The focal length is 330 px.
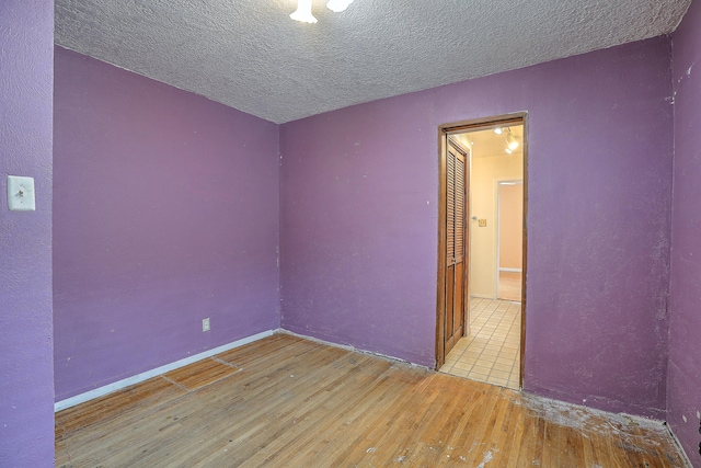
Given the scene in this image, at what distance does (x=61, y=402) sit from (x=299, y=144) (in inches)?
116

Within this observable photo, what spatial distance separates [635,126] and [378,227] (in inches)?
77.9

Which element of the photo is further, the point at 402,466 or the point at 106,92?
the point at 106,92

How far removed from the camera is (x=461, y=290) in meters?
3.67

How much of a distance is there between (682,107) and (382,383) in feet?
8.65

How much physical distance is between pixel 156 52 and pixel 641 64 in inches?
126

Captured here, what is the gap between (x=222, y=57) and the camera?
2309mm

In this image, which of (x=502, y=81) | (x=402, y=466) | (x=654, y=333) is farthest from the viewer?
(x=502, y=81)

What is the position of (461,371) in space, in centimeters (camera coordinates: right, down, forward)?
(97, 119, 284)

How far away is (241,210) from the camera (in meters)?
3.41

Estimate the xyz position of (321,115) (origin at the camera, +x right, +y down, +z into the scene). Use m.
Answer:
(-0.31, -1.26, 3.47)

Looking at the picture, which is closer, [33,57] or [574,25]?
[33,57]

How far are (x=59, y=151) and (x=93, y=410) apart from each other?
176 centimetres

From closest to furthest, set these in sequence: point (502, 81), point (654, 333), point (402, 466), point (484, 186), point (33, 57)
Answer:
1. point (33, 57)
2. point (402, 466)
3. point (654, 333)
4. point (502, 81)
5. point (484, 186)

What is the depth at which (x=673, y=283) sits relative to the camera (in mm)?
1954

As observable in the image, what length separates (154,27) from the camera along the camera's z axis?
1.97 metres

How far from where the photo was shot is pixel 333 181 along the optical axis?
3418 millimetres

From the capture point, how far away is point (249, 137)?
3.48m

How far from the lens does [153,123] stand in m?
2.69

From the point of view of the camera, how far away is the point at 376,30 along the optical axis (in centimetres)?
198

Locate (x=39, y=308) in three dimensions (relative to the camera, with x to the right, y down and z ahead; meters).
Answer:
(-1.13, 0.27, 1.18)

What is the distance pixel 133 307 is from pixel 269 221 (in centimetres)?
159

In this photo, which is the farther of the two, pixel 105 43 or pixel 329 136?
pixel 329 136
